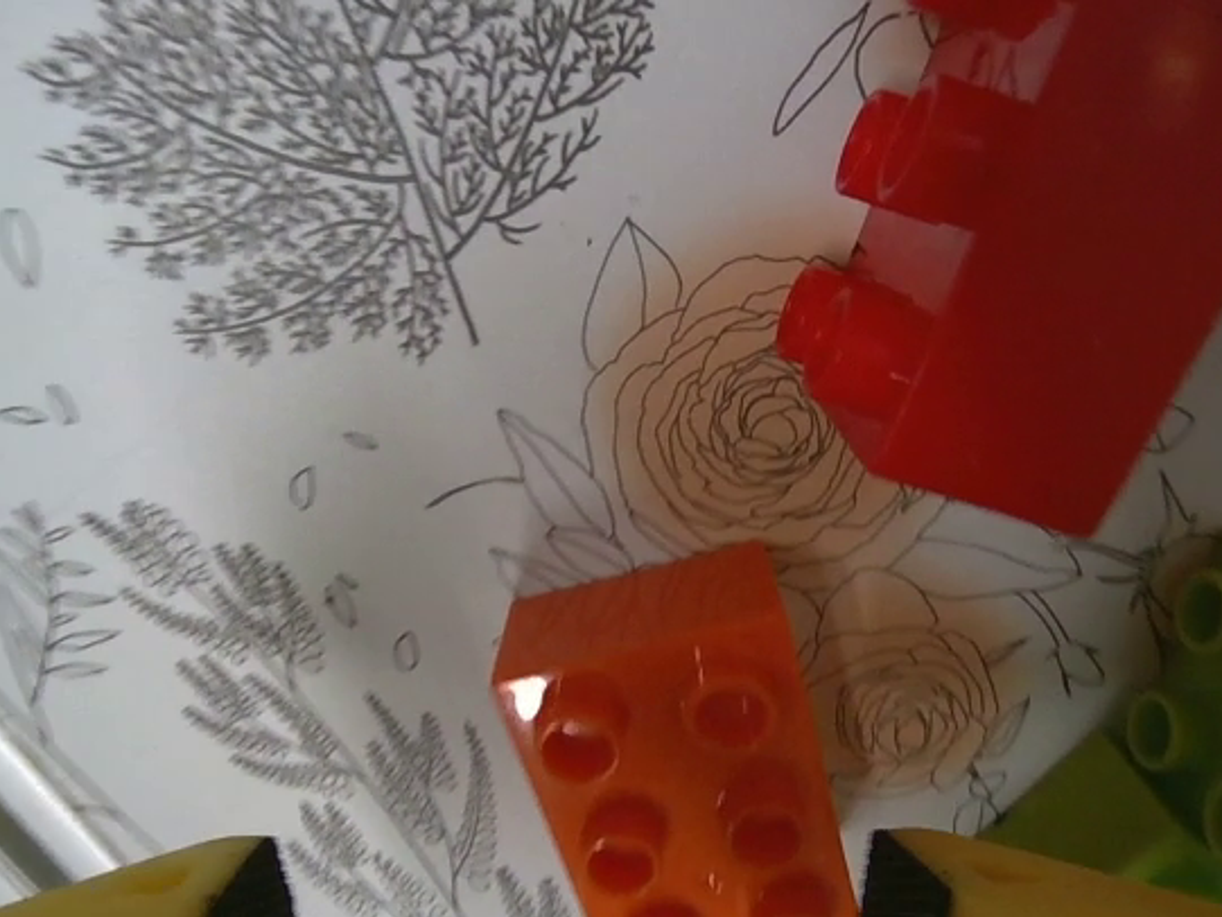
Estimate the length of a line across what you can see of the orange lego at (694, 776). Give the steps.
True size ≈ 3.1 cm
Endpoints: (546, 813), (818, 746)
Apparent size = √((818 − 546)² + (813 − 746)²) = 280 px
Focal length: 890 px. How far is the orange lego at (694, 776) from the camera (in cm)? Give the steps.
Distance = focal length × true size ÷ apparent size = 890 × 3.1 ÷ 280 = 9.9 cm
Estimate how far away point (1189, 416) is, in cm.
9.5
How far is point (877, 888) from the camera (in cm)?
9.1
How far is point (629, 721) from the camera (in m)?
0.094
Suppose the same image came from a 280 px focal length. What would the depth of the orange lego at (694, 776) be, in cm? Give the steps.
Distance = focal length × true size ÷ apparent size = 280 × 3.1 ÷ 280 = 3.1 cm
